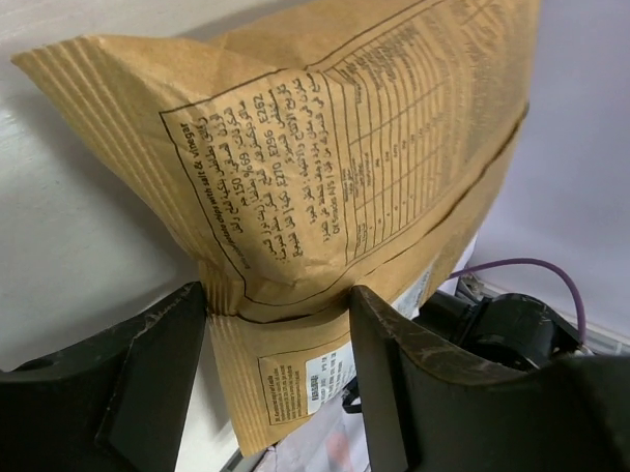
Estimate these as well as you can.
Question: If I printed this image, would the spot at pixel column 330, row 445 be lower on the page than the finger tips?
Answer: yep

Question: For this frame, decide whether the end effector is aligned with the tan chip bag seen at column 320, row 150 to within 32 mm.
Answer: nope

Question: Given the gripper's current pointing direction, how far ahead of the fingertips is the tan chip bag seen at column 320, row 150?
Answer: 0.005 m

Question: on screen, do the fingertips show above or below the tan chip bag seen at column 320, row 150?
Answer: below

